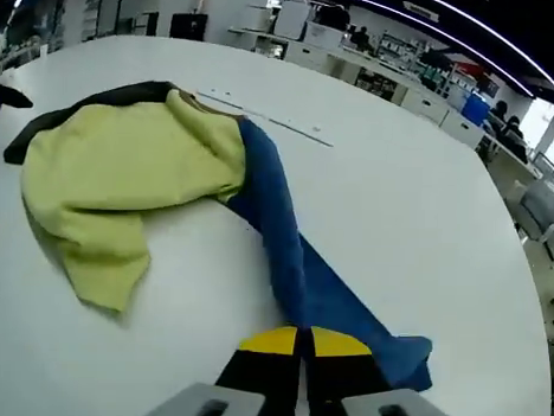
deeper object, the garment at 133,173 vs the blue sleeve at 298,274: The garment.
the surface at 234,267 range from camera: 19.0 centimeters.
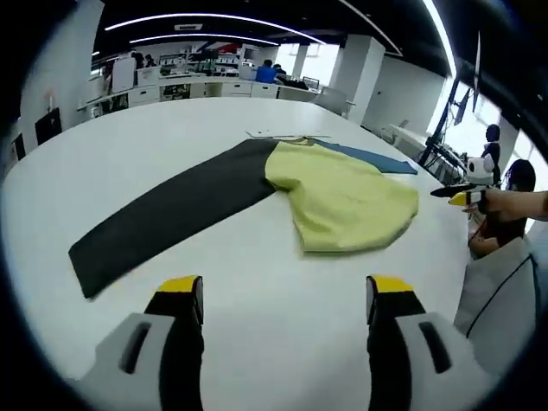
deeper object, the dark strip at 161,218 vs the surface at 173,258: The dark strip at 161,218.
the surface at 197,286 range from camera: 9.4 centimeters.
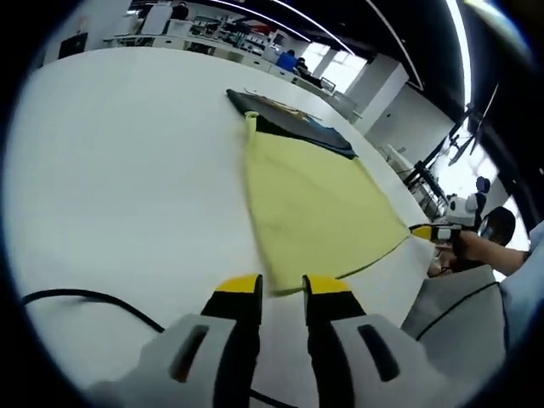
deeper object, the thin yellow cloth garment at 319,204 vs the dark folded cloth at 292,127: The dark folded cloth.
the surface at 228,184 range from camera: 17.7 centimeters.
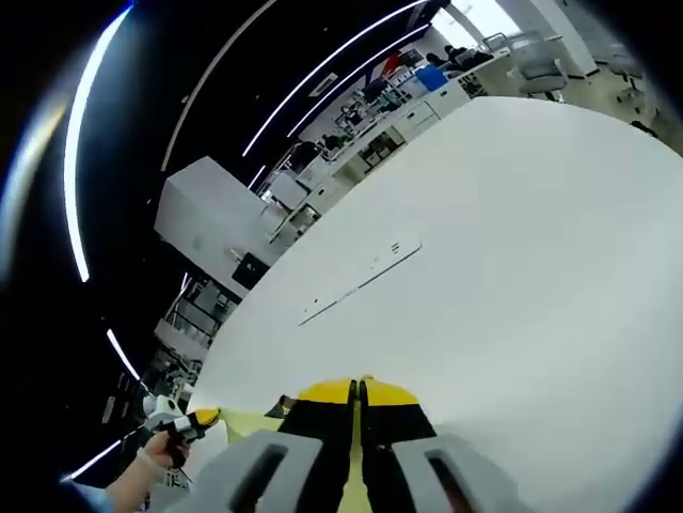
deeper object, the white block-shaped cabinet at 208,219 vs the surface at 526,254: The white block-shaped cabinet at 208,219.
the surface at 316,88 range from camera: 418.6 centimeters.
